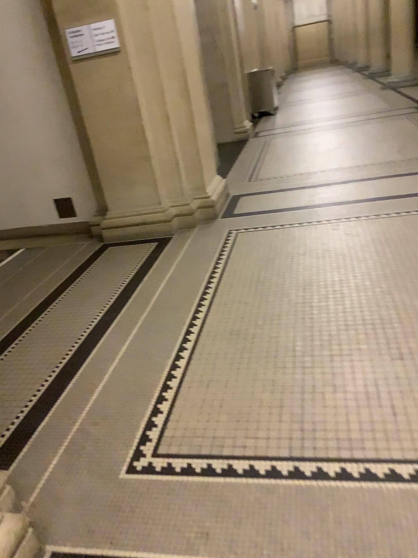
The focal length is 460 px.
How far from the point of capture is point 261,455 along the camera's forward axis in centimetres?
175

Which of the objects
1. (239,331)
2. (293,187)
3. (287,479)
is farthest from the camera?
(293,187)

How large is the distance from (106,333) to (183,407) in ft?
3.02

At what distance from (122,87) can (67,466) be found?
122 inches

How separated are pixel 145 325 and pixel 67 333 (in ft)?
1.69

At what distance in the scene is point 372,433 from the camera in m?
1.75

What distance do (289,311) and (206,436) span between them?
1.01m

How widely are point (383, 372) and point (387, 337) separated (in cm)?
27

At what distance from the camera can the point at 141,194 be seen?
14.1 ft

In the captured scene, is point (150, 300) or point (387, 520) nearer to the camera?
point (387, 520)

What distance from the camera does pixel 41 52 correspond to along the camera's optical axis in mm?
4160

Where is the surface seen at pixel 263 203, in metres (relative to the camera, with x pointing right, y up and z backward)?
(0.56, 0.70, -4.62)

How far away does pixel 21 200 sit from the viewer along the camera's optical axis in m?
4.87

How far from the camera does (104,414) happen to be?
2.12m

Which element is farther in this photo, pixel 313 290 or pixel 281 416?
pixel 313 290

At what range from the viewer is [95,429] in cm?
203

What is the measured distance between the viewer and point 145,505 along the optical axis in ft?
5.34

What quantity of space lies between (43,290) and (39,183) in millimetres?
1603

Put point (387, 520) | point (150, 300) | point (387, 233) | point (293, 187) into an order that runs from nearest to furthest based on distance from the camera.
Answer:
point (387, 520)
point (150, 300)
point (387, 233)
point (293, 187)

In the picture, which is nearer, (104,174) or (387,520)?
(387,520)

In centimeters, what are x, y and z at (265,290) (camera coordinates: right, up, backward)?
(37, -11, -295)

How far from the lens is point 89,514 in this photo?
5.35 ft

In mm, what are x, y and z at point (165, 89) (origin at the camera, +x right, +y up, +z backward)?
(-375, 1617, -4062)
